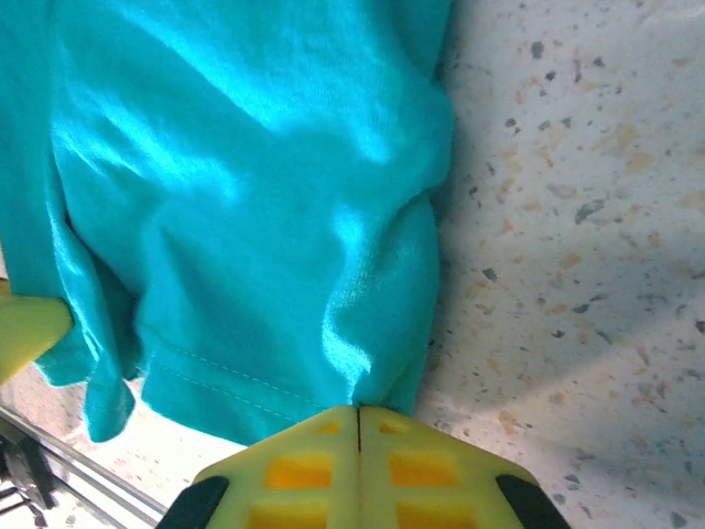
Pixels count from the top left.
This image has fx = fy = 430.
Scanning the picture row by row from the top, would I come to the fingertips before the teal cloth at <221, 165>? No.
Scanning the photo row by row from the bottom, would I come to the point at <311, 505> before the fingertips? Yes.
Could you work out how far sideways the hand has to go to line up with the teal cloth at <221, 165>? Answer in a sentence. The lateral move that lines the hand up with the teal cloth at <221, 165> is 3.3 cm to the left.
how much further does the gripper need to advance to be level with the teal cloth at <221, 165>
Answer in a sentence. Ignoring sideways offset, the teal cloth at <221, 165> is ahead of the fingertips along the gripper's pointing direction by 3.3 cm.
